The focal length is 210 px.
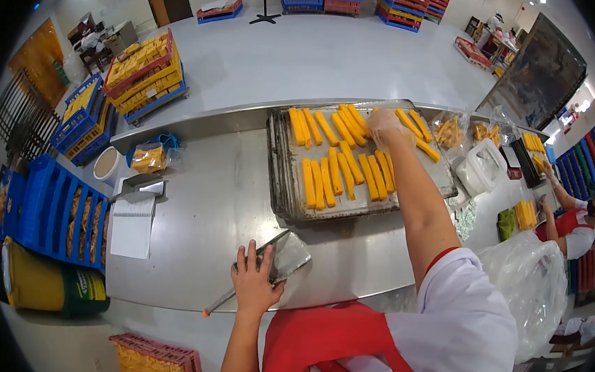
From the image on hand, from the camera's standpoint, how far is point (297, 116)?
1.901ft

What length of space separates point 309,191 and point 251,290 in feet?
0.838

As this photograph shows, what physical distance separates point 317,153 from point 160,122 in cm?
203.2

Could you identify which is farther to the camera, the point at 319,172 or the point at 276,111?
the point at 276,111

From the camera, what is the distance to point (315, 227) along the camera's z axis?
587 mm

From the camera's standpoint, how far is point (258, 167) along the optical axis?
2.203 ft

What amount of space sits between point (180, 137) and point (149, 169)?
171 mm

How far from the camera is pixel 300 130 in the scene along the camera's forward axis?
0.564m

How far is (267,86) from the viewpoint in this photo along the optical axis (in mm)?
2098

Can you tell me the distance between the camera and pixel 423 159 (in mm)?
544

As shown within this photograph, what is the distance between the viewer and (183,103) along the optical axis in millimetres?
1881

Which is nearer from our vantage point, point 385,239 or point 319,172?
point 319,172

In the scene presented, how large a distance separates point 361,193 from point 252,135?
1.398 ft

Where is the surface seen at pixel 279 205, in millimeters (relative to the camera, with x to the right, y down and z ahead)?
(-43, 48, 515)

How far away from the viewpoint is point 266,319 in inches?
31.12

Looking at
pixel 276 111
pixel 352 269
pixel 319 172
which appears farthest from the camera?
pixel 276 111

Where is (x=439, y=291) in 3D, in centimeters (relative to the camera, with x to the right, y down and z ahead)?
(17.3, 13.0, 19.6)

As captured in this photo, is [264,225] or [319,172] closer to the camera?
[319,172]

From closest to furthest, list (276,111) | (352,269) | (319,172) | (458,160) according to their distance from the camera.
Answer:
(319,172)
(352,269)
(276,111)
(458,160)

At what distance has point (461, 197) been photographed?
25.18 inches

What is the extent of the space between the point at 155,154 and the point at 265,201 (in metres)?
0.430

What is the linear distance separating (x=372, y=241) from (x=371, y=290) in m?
0.145

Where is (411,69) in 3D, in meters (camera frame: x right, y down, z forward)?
(1.482, -1.547, 2.214)
